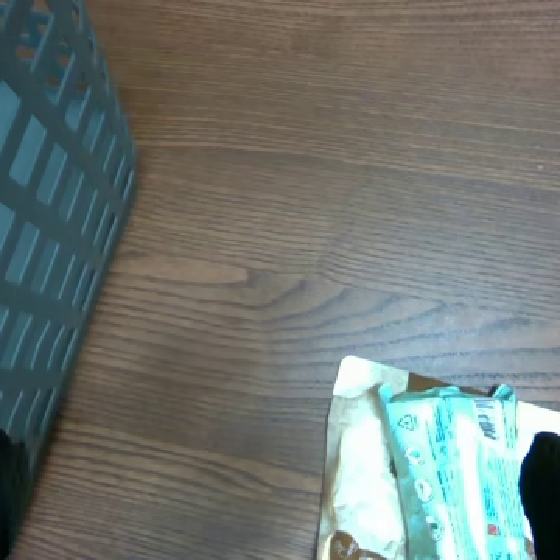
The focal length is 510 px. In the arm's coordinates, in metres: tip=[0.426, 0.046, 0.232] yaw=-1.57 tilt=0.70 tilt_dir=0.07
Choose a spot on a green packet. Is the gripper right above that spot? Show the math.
Green packet: at (453, 428)
Spot straight below the gripper: (281, 423)
Gap right in the image ≈ 0.098 m
Gap up in the image ≈ -0.001 m
Image right, in the arm's axes = (cos(yaw), sin(yaw)) = (cos(-1.57), sin(-1.57)) = (0.001, -1.000)
Image up, in the arm's axes = (-sin(yaw), cos(yaw)) = (1.000, 0.001)
Move = gap right · image right + gap up · image up = 0.098 · (0.001, -1.000) + (-0.001) · (1.000, 0.001) = (-0.001, -0.098) m
New position = tip + move = (0.426, 0.046) + (-0.001, -0.098) = (0.425, -0.052) m
Length of the move = √((-0.001)² + (-0.098)²) = 0.098 m
Lined up (within 0.02 m)? 0.098 ≥ 0.02, so no
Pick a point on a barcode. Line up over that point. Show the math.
Barcode: at (487, 414)
Spot straight below the gripper: (281, 423)
Gap right in the image ≈ 0.120 m
Gap up in the image ≈ 0.006 m
Image right, in the arm's axes = (cos(yaw), sin(yaw)) = (cos(-1.57), sin(-1.57)) = (0.001, -1.000)
Image up, in the arm's axes = (-sin(yaw), cos(yaw)) = (1.000, 0.001)
Move = gap right · image right + gap up · image up = 0.120 · (0.001, -1.000) + 0.006 · (1.000, 0.001) = (0.006, -0.120) m
New position = tip + move = (0.426, 0.046) + (0.006, -0.120) = (0.432, -0.074) m
Length of the move = √(0.006² + (-0.120)²) = 0.120 m
Lined up already (within 0.02 m)? 0.120 ≥ 0.02, so no
